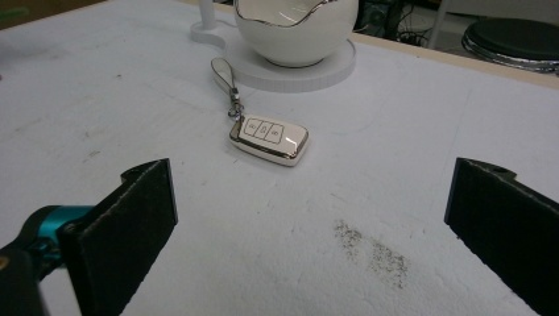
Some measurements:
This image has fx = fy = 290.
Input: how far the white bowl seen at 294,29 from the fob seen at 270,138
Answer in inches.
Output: 4.5
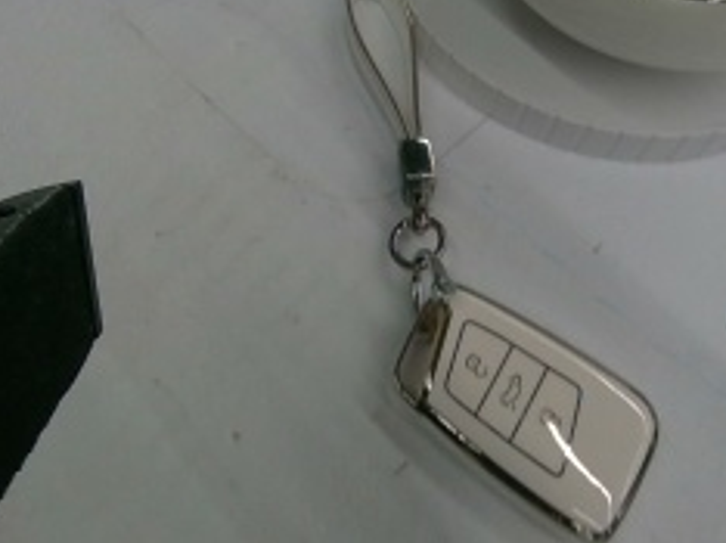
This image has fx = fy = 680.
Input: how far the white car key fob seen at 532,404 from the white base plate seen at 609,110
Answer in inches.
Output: 3.9
